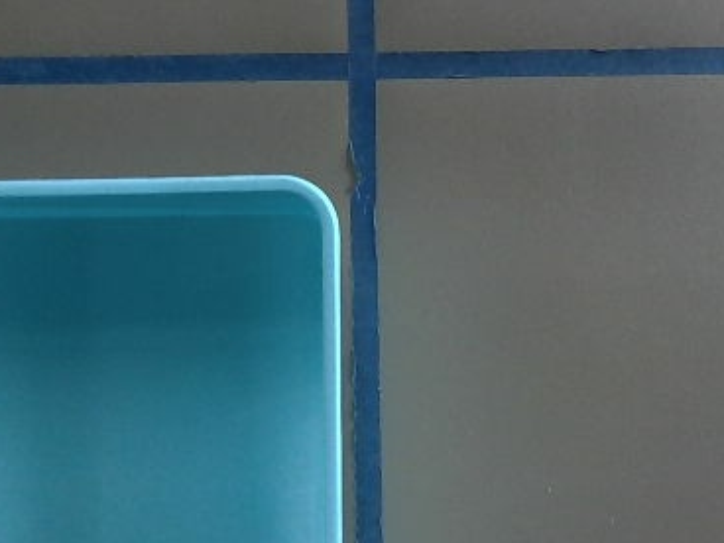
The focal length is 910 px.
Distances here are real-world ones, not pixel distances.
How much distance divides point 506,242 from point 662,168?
0.066 m

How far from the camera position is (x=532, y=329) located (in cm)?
34.4

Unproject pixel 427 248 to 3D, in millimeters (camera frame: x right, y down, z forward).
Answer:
(25, -9, 344)

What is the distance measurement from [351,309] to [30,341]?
118mm

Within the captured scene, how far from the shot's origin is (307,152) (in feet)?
1.128

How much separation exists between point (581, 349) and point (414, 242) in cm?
7.6

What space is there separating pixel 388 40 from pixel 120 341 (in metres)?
0.150

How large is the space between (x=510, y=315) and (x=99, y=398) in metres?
0.156

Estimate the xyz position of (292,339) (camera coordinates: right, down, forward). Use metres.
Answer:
(-0.026, 0.025, 0.346)

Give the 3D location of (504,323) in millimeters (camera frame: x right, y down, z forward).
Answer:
(54, 20, 345)

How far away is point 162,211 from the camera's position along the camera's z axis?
1.131 ft

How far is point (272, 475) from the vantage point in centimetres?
35.0

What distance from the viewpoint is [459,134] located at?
0.340 metres

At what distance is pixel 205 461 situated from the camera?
350mm

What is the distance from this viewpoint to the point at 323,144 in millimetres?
343

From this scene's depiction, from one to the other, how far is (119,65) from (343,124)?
8.6 cm

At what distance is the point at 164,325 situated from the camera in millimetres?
348

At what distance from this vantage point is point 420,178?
1.123 feet
